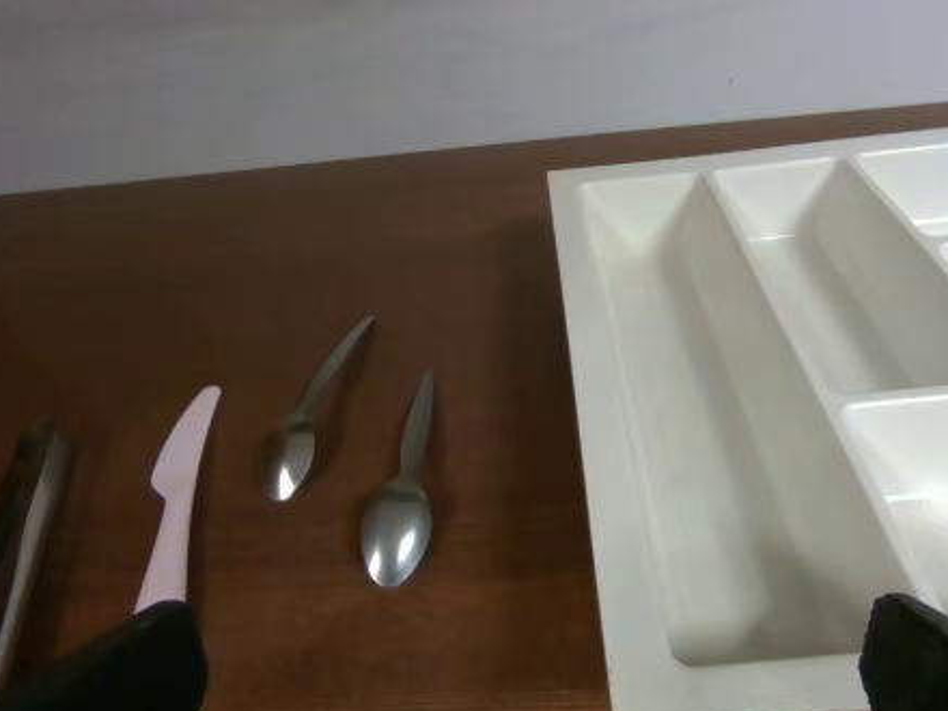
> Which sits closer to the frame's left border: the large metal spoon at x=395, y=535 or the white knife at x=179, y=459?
The white knife.
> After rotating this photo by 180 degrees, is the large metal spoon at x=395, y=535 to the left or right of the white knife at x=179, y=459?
Left.
